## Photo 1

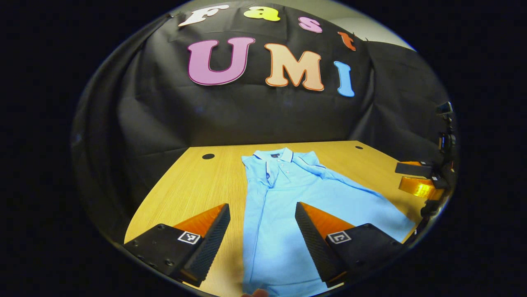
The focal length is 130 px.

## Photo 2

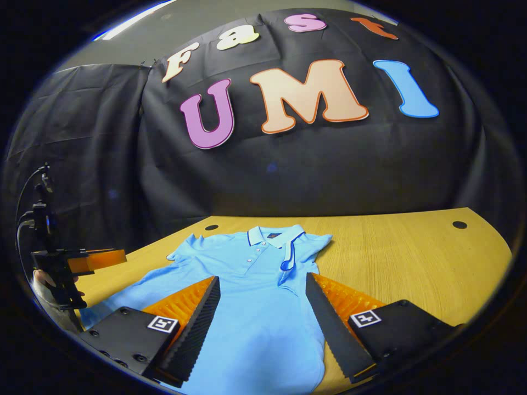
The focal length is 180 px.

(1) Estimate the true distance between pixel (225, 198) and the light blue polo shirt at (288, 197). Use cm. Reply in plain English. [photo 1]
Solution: It comes to 14.7 centimeters.
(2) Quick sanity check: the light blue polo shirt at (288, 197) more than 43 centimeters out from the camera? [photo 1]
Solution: Nope.
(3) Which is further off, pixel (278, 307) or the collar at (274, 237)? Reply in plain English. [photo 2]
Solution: The collar at (274, 237) sits farther back.
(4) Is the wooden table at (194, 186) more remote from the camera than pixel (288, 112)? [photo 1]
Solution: Nope.
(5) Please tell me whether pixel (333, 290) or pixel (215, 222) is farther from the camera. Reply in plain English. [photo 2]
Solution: Probably pixel (215, 222).
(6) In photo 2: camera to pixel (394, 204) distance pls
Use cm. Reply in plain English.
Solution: I'd estimate 47.3 centimeters.
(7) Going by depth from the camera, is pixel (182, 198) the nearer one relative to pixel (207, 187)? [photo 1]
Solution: Yep.
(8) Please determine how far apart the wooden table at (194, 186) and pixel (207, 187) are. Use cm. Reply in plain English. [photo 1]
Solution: Estimated: 4.2 centimeters.
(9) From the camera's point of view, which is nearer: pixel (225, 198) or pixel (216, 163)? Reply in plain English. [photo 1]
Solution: That would be pixel (225, 198).
